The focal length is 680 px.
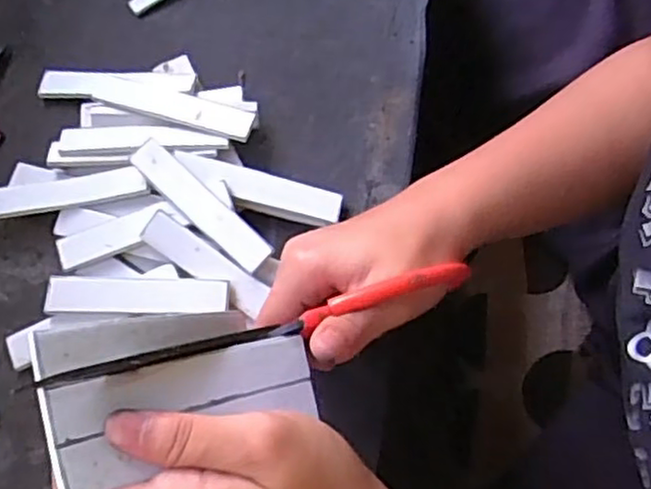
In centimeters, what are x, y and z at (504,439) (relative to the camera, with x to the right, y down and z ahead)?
(14.3, 15.6, 54.1)

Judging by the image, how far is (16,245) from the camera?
0.43 meters

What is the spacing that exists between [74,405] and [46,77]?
0.30 metres

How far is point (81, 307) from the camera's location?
0.39 m

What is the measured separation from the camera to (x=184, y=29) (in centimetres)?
47.8

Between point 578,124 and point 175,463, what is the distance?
0.27 m

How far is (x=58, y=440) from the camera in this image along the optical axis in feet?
0.76

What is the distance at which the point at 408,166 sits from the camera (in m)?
0.44

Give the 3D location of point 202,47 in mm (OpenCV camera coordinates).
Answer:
(-86, -137, 472)

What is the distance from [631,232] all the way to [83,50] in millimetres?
376

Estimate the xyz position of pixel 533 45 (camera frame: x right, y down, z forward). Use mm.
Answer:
(161, -154, 523)

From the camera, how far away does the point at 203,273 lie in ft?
1.29

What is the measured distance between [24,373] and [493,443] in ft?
1.16

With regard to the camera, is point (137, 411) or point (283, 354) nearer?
point (137, 411)

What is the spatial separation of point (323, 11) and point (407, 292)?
10.77 inches

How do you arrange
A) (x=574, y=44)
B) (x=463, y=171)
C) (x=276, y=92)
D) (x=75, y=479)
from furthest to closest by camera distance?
(x=574, y=44)
(x=276, y=92)
(x=463, y=171)
(x=75, y=479)

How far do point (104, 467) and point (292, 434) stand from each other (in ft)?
0.22

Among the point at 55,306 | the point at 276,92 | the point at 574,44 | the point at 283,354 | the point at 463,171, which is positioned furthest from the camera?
the point at 574,44

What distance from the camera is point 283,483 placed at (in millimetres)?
241

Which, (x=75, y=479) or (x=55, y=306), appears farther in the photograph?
(x=55, y=306)

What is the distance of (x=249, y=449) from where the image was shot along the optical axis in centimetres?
24.2

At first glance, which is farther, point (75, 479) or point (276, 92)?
point (276, 92)

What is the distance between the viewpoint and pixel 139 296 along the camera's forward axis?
0.39 meters
